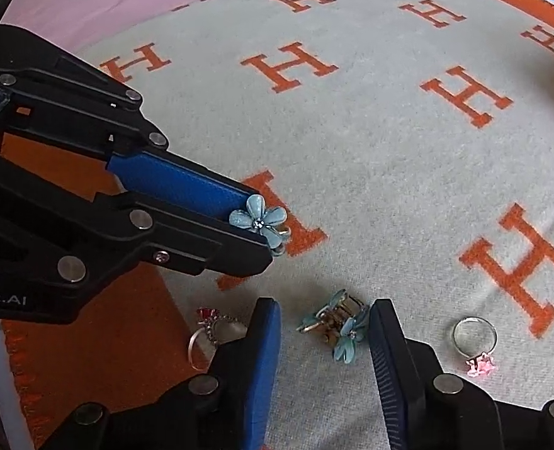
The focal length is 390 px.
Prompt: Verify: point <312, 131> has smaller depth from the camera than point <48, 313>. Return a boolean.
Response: False

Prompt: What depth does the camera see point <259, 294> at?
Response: 0.144 m

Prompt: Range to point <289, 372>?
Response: 0.126 m

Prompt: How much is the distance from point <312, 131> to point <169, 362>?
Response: 0.131 m

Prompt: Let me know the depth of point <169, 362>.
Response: 0.130 m

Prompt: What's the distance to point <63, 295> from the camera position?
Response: 0.073 m

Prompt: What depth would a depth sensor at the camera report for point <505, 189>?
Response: 0.163 m

